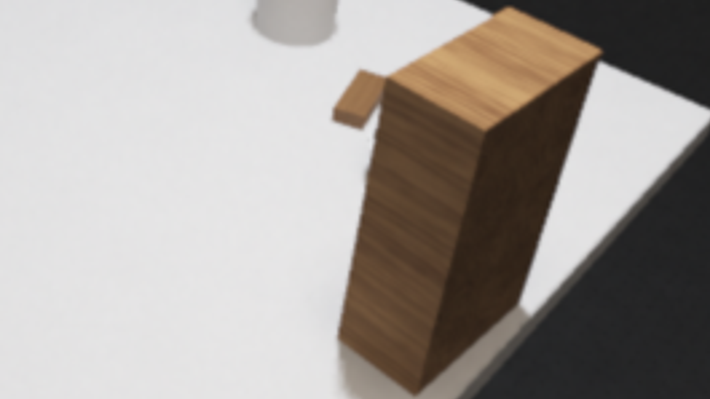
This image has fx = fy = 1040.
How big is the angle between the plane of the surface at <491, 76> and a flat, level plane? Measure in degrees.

0 deg

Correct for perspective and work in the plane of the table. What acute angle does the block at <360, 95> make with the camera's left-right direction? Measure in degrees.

71 deg

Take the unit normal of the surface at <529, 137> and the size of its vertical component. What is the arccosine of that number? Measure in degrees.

90 deg

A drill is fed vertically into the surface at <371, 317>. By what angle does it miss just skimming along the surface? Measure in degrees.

0 deg

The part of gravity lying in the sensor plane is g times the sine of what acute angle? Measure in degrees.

51 deg

